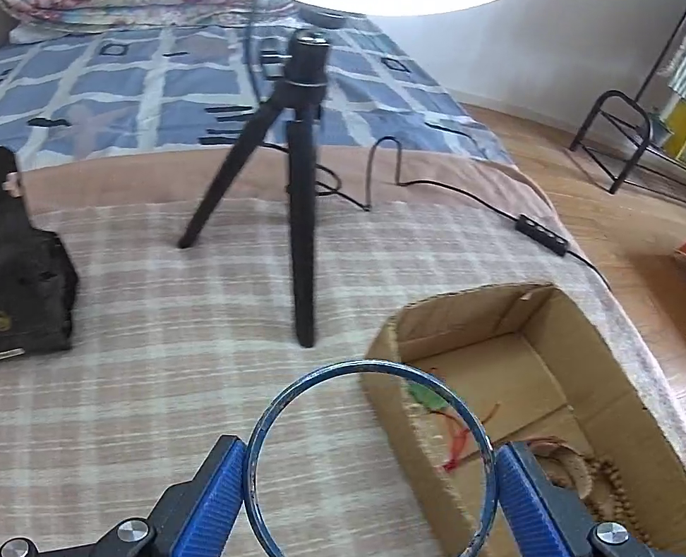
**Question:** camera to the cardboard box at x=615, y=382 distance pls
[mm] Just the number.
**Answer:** 271

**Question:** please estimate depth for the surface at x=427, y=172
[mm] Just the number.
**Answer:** 506

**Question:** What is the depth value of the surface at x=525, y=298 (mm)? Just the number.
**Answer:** 303

